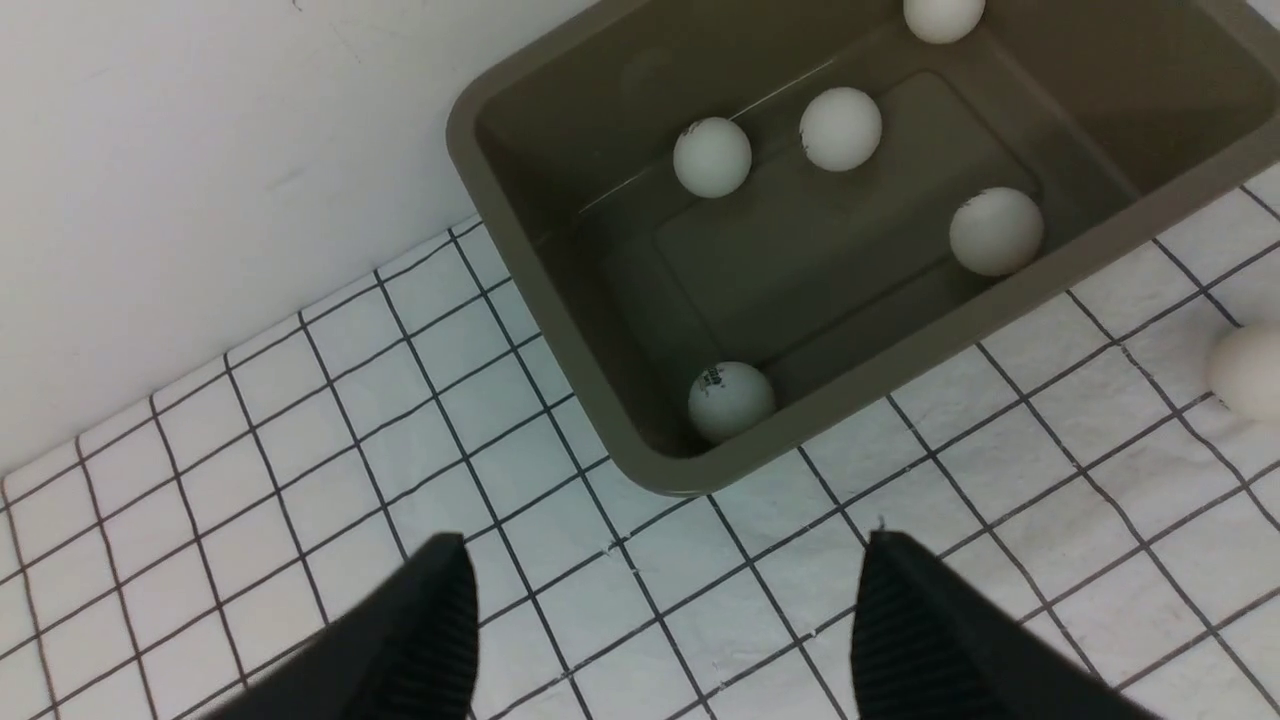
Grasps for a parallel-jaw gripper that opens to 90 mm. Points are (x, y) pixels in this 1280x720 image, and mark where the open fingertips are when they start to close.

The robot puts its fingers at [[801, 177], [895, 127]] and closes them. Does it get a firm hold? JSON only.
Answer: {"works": true}

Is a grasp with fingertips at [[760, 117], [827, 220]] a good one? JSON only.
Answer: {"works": false, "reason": "slips"}

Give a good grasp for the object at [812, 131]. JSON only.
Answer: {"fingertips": [[780, 146], [902, 140]]}

